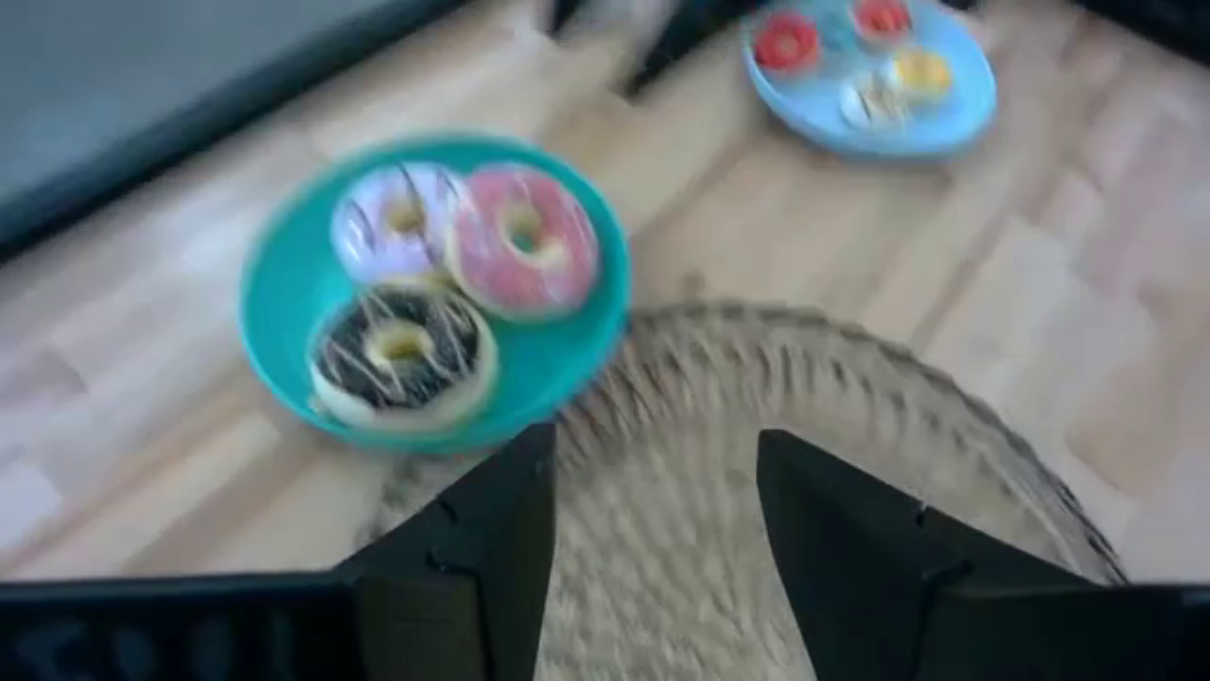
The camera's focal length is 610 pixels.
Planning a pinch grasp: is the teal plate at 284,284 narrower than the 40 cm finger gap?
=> yes
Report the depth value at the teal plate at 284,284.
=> around 32.5 cm
